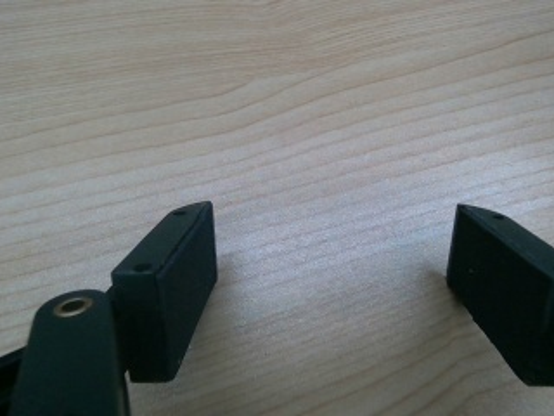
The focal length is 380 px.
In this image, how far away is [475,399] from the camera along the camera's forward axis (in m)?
0.092

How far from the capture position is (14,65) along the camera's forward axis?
0.515 feet

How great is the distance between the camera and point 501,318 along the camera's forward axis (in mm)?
72

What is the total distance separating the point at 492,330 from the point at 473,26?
0.469ft

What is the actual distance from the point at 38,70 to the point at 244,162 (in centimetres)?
9.6

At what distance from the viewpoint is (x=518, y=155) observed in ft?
0.420

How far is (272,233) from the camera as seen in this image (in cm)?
11.7

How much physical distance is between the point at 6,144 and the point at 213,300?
0.096 metres

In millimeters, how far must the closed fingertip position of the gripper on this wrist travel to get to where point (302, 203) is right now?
15

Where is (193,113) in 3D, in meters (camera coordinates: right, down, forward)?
(-0.031, -0.035, 0.142)

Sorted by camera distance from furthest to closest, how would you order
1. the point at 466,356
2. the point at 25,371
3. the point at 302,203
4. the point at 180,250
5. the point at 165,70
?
the point at 165,70 → the point at 302,203 → the point at 466,356 → the point at 180,250 → the point at 25,371

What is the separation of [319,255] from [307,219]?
13 mm

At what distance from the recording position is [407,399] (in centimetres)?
9.3

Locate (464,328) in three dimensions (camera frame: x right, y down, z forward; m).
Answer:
(0.052, 0.034, 0.101)

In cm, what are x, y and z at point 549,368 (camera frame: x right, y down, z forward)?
(4.8, 2.8, 6.3)

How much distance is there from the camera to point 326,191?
12.4cm

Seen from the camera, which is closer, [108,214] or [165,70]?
[108,214]

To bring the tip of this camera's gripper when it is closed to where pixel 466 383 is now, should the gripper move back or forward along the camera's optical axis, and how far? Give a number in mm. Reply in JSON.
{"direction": "back", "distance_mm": 18}

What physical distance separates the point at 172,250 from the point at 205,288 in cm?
1.9

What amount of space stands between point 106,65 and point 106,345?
135 mm

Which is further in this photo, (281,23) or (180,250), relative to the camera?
(281,23)

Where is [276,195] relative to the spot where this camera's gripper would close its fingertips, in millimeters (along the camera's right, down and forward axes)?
(-16, -12, 11)

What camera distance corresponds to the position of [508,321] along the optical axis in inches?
2.74

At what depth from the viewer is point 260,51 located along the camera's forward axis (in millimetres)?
157

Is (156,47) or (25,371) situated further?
(156,47)

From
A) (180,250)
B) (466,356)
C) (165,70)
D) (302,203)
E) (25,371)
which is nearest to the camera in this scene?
(25,371)

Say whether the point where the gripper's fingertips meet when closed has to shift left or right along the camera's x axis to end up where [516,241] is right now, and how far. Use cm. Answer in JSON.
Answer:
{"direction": "right", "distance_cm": 3.1}
